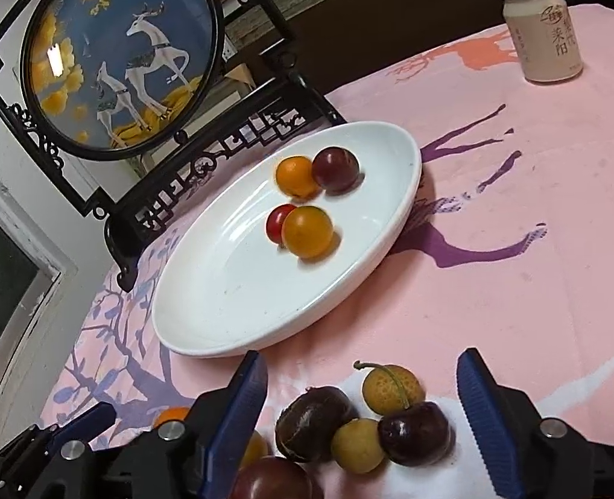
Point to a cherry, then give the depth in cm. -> (414, 432), 12.4 cm
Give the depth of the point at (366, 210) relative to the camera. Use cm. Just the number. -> 27.5
